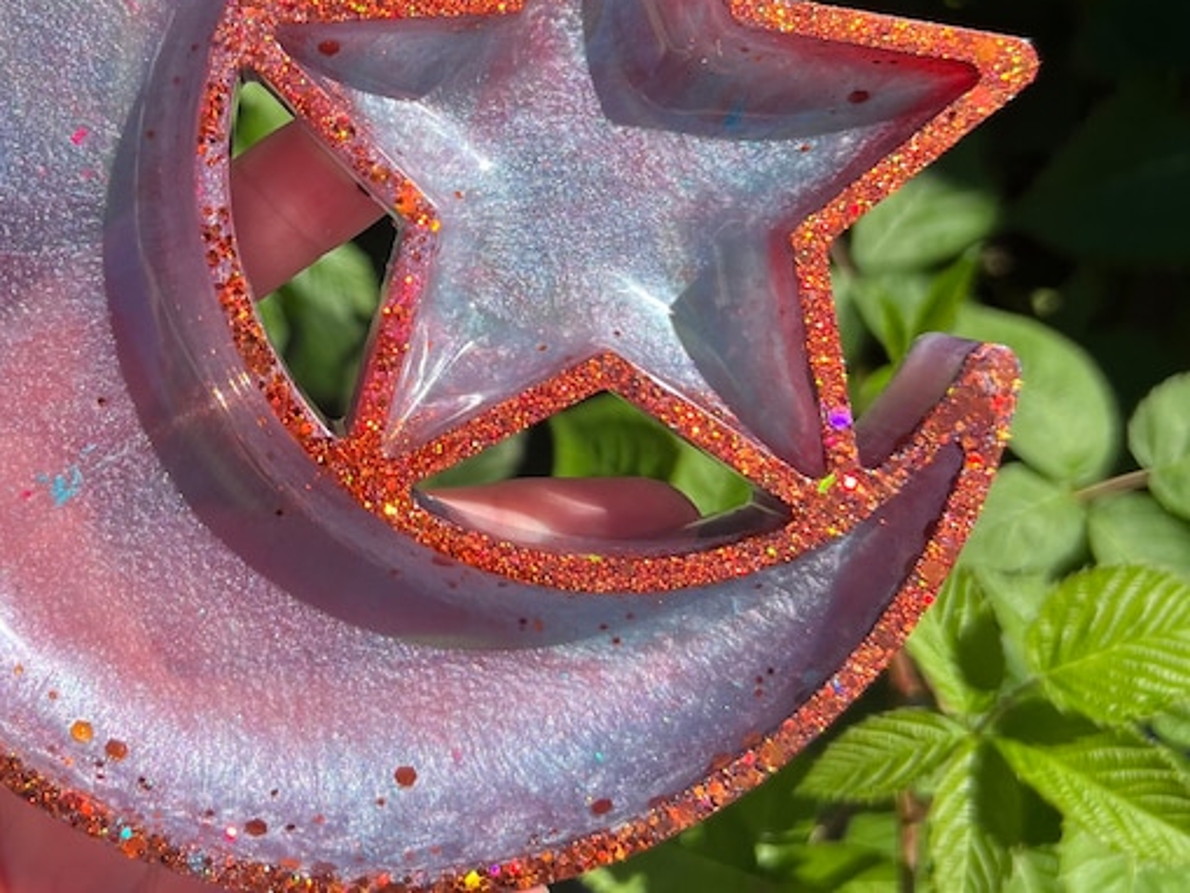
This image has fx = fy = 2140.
**Question:** Give me the depth of the star shape at <627, 162>. Use a full sentence.
**Answer:** The star shape at <627, 162> has a depth from the camera of 0.268 m.

**Question:** the depth at the surface at <146, 693>? Use a full sentence.
**Answer:** The surface at <146, 693> is at a depth of 0.258 m.

**Question:** How far from the camera would you say the surface at <181, 382> is? Use a full sentence.
**Answer:** In this image, the depth of the surface at <181, 382> is roughly 0.266 m.

**Question:** Tell me the distance from the viewpoint to the surface at <487, 625>. Use a full sentence.
**Answer:** From where the picture was taken, the surface at <487, 625> is about 0.265 m away.

**Question:** Could you estimate how far the surface at <487, 150> is from the camera? Use a full sentence.
**Answer:** The distance between the camera and the surface at <487, 150> comes out to 0.267 m.

